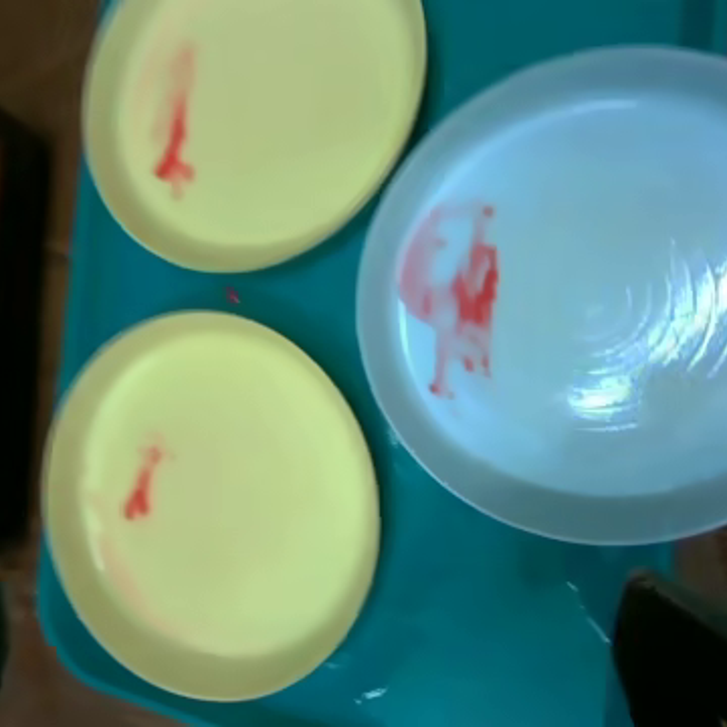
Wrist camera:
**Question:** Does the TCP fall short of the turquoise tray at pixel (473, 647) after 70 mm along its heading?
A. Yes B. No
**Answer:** A

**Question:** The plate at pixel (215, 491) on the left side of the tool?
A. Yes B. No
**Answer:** A

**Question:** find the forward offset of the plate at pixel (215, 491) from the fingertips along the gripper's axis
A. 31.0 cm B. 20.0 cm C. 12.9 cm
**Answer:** B

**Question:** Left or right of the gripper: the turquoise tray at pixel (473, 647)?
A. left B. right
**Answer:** B

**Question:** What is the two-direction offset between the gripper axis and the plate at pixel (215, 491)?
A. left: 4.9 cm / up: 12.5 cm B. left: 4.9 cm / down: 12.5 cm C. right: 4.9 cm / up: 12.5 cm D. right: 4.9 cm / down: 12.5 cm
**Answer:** B

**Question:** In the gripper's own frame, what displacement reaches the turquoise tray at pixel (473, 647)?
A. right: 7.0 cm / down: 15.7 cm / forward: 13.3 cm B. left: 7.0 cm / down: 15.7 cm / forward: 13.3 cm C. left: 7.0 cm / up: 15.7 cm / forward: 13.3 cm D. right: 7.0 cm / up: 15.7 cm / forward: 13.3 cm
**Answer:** A

